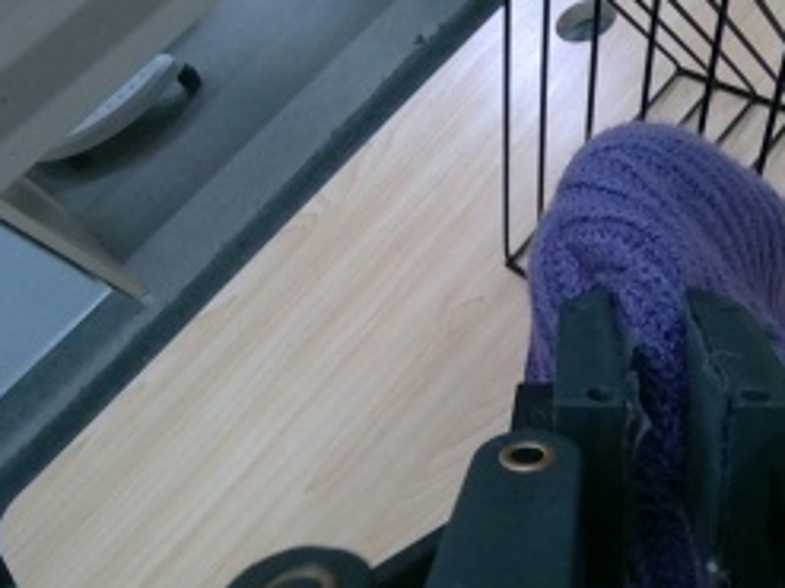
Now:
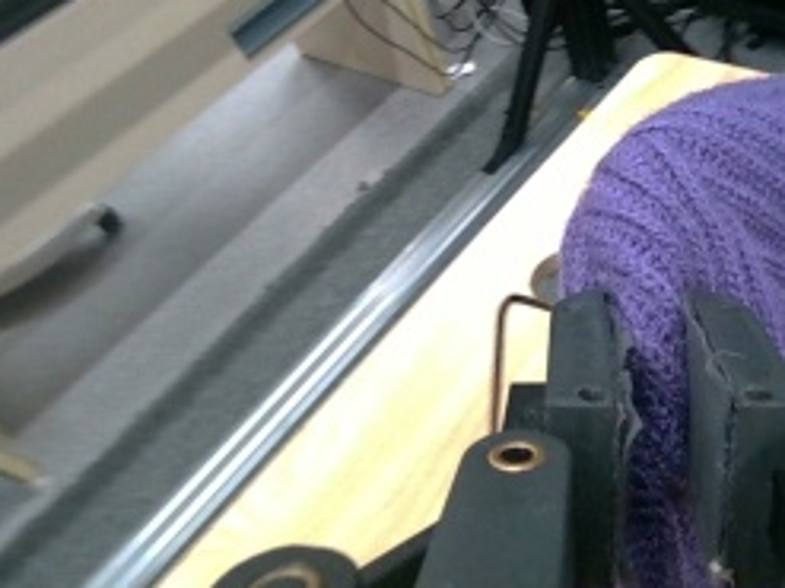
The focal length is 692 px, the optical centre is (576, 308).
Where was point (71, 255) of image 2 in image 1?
[157, 109]
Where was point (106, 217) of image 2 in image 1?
[185, 74]
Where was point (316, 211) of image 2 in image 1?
[376, 64]
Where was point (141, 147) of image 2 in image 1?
out of view
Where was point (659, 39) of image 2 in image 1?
out of view
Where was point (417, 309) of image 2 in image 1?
[461, 56]
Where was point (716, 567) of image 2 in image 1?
on the gripper
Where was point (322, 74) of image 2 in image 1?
out of view
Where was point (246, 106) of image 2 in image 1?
out of view
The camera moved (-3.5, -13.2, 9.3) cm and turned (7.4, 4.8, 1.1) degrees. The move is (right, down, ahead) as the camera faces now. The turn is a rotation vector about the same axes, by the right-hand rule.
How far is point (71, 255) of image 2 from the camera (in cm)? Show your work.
Match in image 1: (157, 109)
Lens distortion: small
Without the rotation = (157, 109) rotated by (-7.4, -4.8, -1.1) degrees = (84, 203)
Parallax in y = 203 - 255 = -52 px
Pixels from centre = 203 - 308 = -105 px
Depth = (focal length * move down - pixels from centre * move ahead) / parallax = (692 * (-13.2) - (-105) * 9.3) / (-52) = (-9134.4 - (-976.5)) / (-52) = -8157.9 / (-52) = 156.9 cm
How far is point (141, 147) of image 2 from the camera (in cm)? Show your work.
Match in image 1: out of view, so can't triangulate
Depth by eye ≈ 116.6 cm
